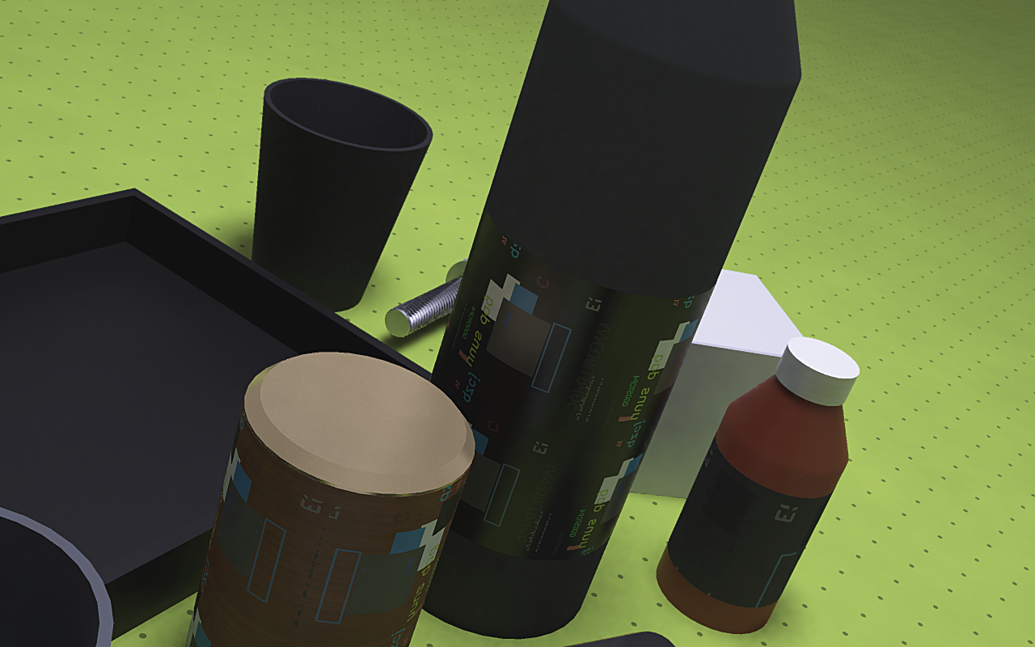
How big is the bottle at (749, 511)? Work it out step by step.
Actual size ≈ 12.9 cm
Edge pixels: (696, 622), (831, 345)
Size in the image = √((831 − 696)² + (622 − 345)²) = 308 px
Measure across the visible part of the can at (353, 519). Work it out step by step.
Actual size ≈ 7.1 cm
Edge pixels: (222, 488), (444, 541)
Size in the image = √((444 − 222)² + (541 − 488)²) = 228 px
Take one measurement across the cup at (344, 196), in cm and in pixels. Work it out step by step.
Actual size ≈ 7.5 cm
Edge pixels: (258, 159), (395, 219)
Size in the image = √((395 − 258)² + (219 − 159)²) = 150 px
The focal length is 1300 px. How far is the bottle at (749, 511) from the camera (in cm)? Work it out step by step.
Depth = focal length × actual size ÷ size in the image = 1300 × 12.9 ÷ 308 = 54.4 cm
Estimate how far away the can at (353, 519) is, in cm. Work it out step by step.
Depth = focal length × actual size ÷ size in the image = 1300 × 7.1 ÷ 228 = 40.5 cm
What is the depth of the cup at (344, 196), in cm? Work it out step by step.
Depth = focal length × actual size ÷ size in the image = 1300 × 7.5 ÷ 150 = 65.0 cm
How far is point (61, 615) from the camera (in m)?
0.314
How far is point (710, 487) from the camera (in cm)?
53.0
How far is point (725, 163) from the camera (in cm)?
41.5
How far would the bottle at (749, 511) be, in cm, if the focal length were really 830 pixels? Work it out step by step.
Depth = focal length × actual size ÷ size in the image = 830 × 12.9 ÷ 308 = 34.8 cm
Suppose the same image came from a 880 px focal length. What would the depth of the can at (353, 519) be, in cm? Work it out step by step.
Depth = focal length × actual size ÷ size in the image = 880 × 7.1 ÷ 228 = 27.4 cm
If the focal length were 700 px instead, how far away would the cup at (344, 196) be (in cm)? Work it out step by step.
Depth = focal length × actual size ÷ size in the image = 700 × 7.5 ÷ 150 = 35.0 cm
